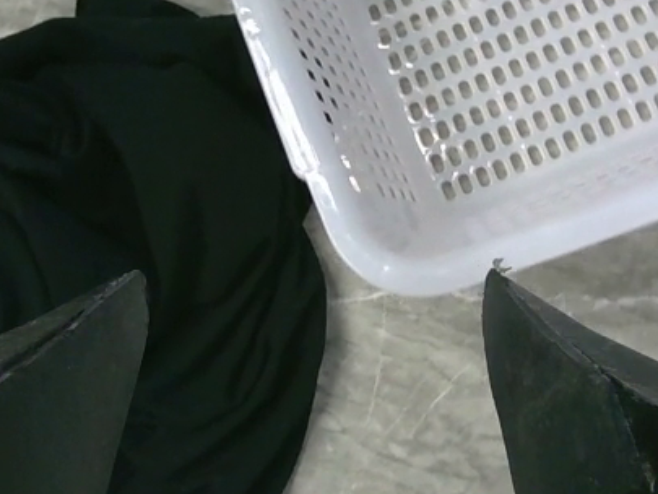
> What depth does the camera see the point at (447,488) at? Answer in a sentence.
The distance from the camera to the point at (447,488) comes out to 13.0 inches.
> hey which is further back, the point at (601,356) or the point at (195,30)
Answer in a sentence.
As for the point at (601,356) and the point at (195,30), the farther away is the point at (195,30).
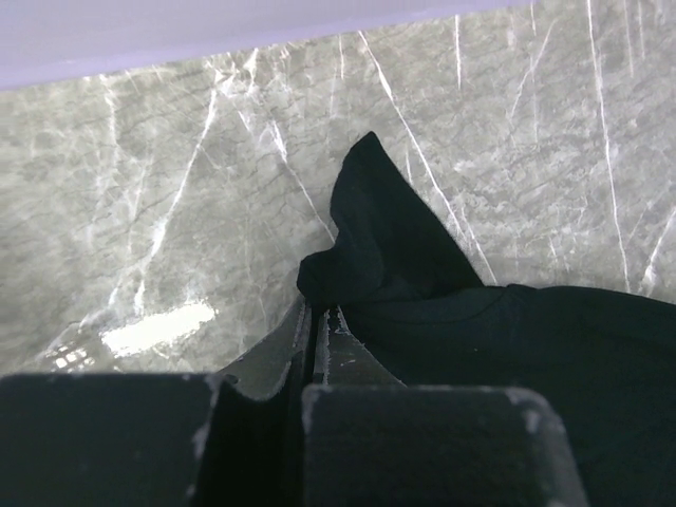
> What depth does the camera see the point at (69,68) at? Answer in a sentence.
The distance from the camera to the point at (69,68) comes out to 10.7 inches.
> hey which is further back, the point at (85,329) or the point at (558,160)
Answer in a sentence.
As for the point at (85,329) and the point at (558,160), the farther away is the point at (558,160).
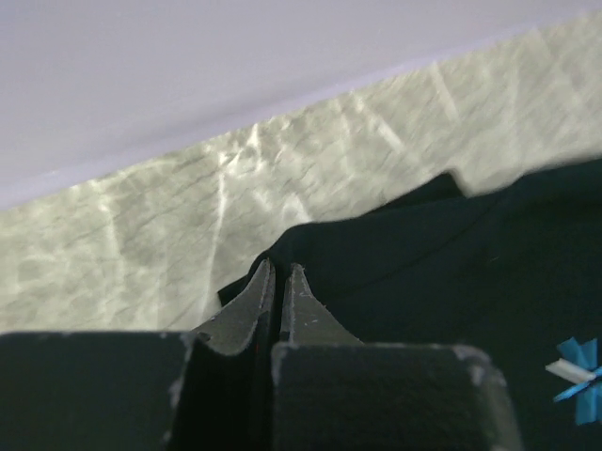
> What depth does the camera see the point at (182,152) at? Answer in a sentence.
The distance from the camera to the point at (182,152) comes out to 9.1 inches.
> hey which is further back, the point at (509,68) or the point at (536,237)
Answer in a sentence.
As for the point at (509,68) and the point at (536,237), the farther away is the point at (509,68).
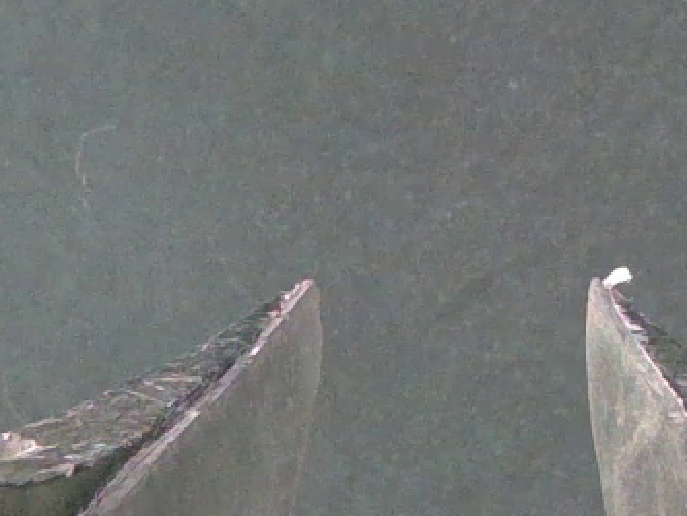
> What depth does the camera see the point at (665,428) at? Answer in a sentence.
The distance from the camera to the point at (665,428) comes out to 3.3 inches.
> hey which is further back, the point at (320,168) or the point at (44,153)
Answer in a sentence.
As for the point at (320,168) and the point at (44,153), the farther away is the point at (44,153).
